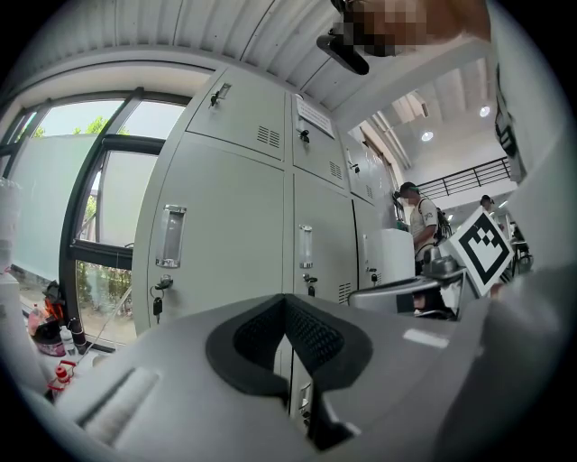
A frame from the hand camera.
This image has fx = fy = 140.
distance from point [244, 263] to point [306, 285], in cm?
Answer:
16.5 cm
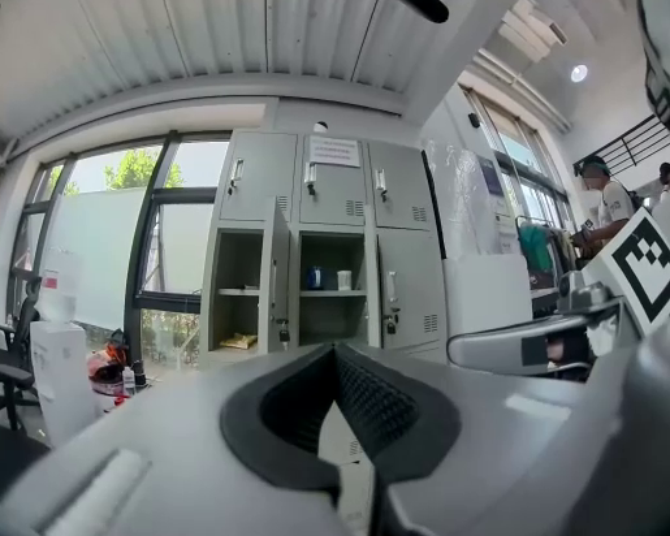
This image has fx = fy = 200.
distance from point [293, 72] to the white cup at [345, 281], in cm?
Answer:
180.2 cm
